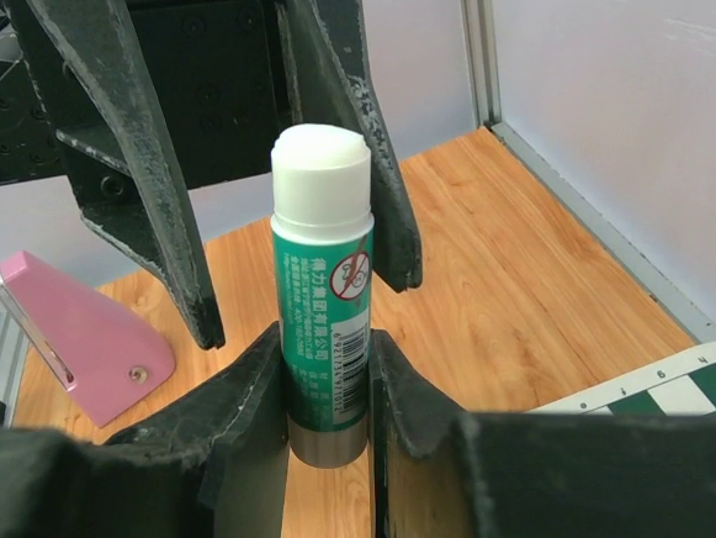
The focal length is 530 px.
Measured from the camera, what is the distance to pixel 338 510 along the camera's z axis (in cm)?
45.6

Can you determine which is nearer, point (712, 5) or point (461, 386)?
point (712, 5)

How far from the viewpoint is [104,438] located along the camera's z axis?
574 mm

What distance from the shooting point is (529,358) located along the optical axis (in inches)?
19.87

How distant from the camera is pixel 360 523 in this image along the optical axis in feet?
1.455

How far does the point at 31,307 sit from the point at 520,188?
1.834 feet

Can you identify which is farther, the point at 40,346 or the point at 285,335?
the point at 40,346

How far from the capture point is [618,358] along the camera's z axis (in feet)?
1.579

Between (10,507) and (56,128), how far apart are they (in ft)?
0.413

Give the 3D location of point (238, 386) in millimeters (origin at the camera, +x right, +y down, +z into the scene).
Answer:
(-22, 22, 99)

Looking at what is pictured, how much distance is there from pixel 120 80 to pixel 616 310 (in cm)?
51.7

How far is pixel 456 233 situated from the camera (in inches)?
25.28

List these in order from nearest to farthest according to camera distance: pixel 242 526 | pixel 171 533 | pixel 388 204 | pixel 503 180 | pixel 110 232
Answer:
pixel 171 533, pixel 242 526, pixel 388 204, pixel 110 232, pixel 503 180

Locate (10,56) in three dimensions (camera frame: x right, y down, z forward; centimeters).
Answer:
(-13.7, -8.4, 20.5)

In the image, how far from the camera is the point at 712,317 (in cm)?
48.9

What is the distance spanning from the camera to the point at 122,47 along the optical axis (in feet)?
0.331

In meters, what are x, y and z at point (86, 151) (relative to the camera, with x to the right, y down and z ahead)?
(-0.067, -0.029, 0.129)

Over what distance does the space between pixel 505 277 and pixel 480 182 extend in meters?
0.168

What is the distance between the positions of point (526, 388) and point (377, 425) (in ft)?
1.377

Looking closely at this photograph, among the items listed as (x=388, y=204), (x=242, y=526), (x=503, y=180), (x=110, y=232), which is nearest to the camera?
(x=242, y=526)

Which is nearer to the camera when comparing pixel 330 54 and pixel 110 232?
pixel 330 54

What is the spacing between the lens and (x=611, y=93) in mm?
509

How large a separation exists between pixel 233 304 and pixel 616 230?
0.458 m
